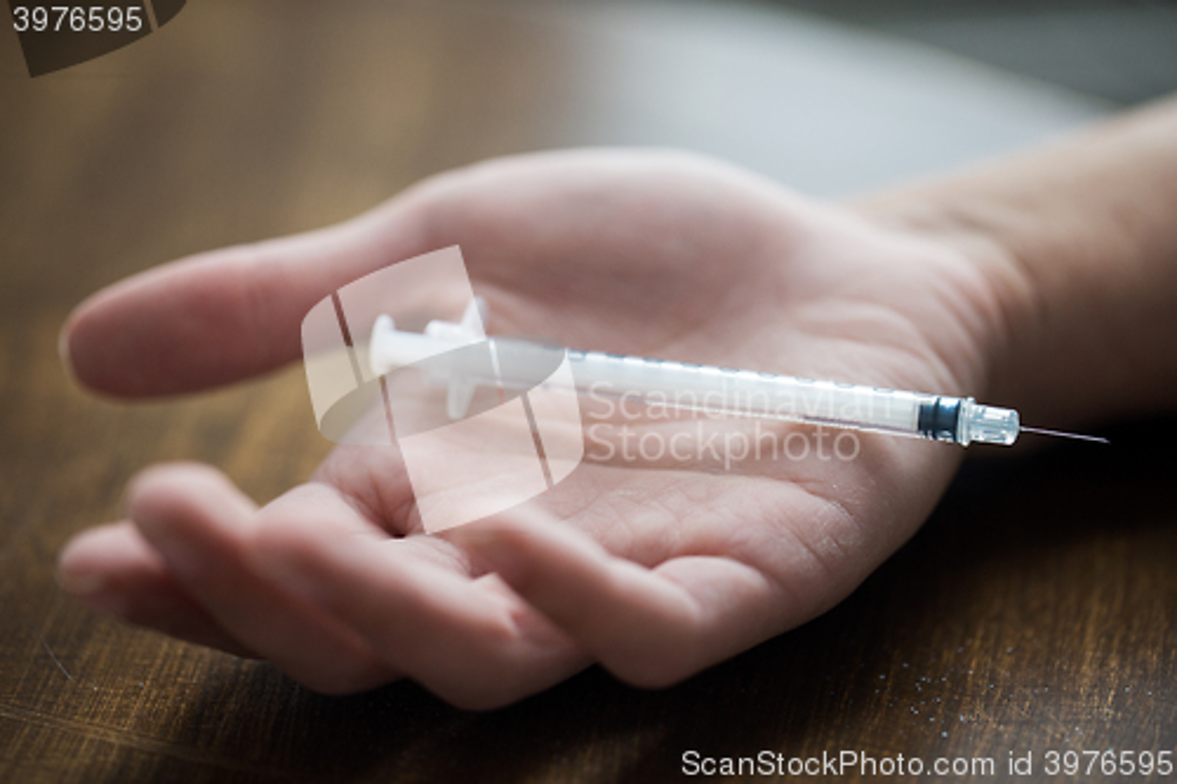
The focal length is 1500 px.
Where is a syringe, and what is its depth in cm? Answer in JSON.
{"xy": [688, 384], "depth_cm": 23.0}
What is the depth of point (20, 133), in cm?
32.0
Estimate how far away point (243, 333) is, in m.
0.242
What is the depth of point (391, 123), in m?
0.333
